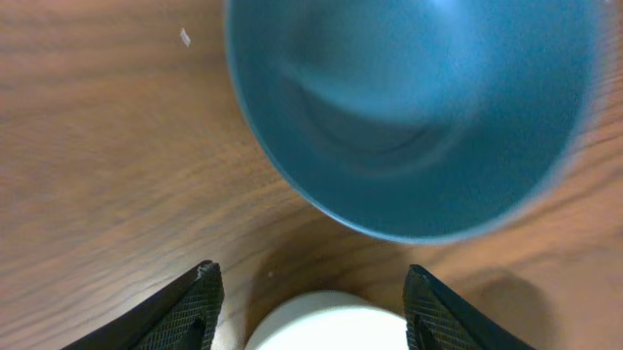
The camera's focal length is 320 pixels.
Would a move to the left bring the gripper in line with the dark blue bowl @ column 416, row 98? No.
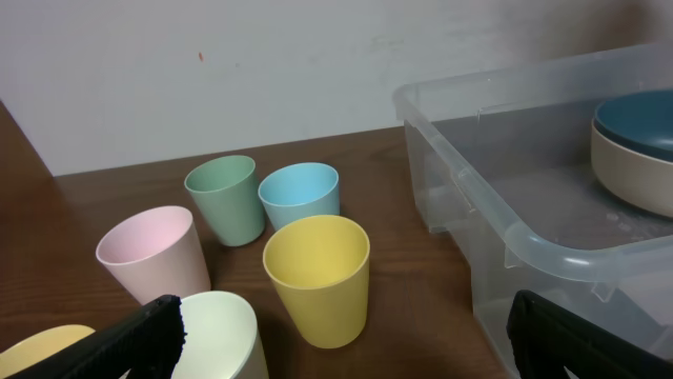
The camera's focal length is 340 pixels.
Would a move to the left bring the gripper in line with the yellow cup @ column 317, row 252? Yes.
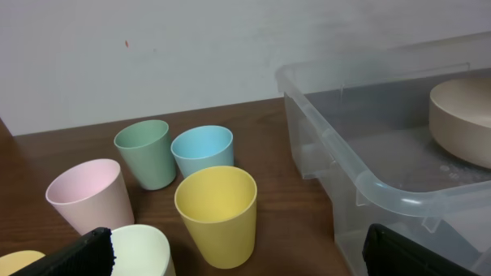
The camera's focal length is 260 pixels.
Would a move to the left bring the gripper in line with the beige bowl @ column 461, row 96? No.
